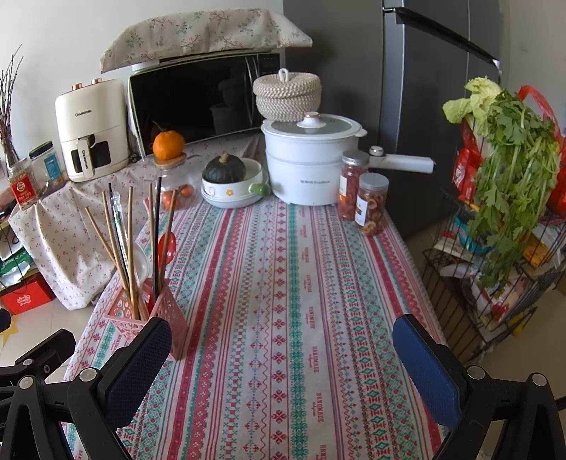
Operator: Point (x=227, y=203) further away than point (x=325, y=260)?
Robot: Yep
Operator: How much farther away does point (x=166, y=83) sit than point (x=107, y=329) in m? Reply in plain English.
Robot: Just about 0.215 m.
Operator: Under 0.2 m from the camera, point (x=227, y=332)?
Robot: Nope
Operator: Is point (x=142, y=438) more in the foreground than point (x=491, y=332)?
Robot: Yep
